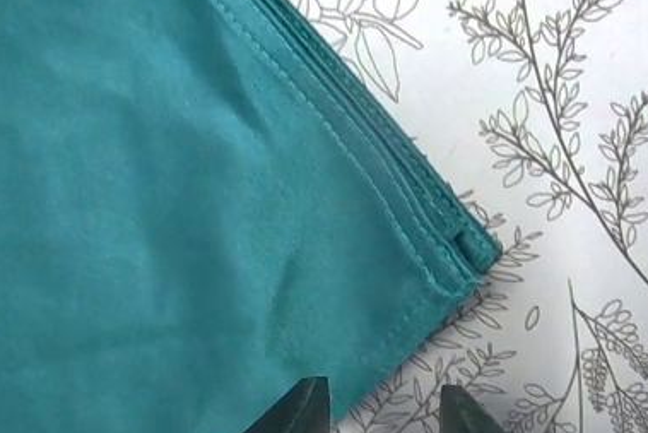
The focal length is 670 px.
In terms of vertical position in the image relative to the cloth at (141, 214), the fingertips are further down.
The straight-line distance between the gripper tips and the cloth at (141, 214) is 8 cm.
